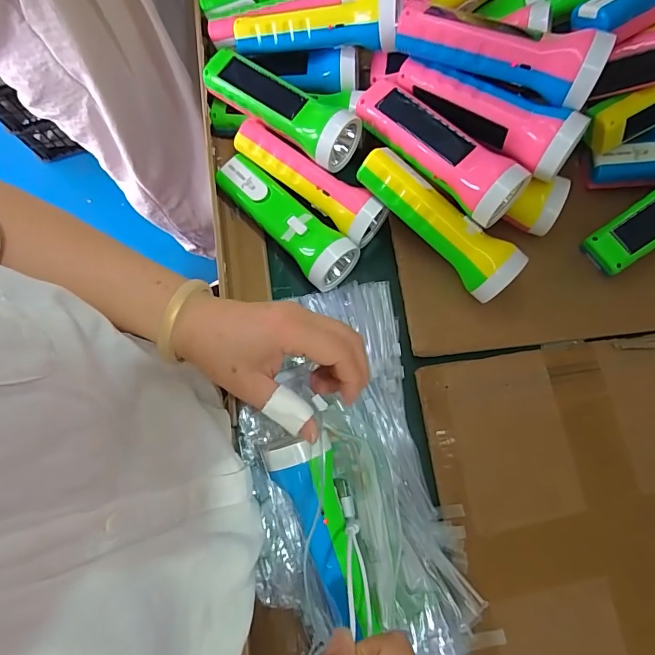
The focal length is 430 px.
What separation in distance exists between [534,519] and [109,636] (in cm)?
31.4

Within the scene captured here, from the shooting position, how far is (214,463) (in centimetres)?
29.8

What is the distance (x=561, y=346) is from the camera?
1.281 ft

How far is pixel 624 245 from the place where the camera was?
0.38 m

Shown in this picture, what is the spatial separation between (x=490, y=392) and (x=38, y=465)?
333mm

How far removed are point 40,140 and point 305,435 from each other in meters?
1.34

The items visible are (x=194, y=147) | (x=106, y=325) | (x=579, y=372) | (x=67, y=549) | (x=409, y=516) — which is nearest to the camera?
(x=67, y=549)

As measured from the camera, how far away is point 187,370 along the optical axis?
35.6cm

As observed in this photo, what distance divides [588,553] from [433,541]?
126mm

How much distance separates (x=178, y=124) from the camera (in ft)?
2.22

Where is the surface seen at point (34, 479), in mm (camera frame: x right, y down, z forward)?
(-130, 68, 190)

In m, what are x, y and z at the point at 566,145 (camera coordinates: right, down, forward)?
(0.186, -0.141, 0.332)

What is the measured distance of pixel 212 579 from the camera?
279 millimetres

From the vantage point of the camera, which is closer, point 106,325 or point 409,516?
point 106,325

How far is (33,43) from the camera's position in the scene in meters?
0.47

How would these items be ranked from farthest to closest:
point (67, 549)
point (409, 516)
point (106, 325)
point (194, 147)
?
point (194, 147), point (409, 516), point (106, 325), point (67, 549)

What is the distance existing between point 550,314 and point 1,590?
0.42 metres

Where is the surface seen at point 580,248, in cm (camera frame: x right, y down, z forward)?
(24.1, -7.5, 40.7)

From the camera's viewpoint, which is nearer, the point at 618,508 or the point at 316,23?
the point at 618,508

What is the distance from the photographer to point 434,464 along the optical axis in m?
0.37

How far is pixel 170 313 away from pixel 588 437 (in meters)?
0.36

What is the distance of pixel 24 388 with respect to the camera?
7.79 inches
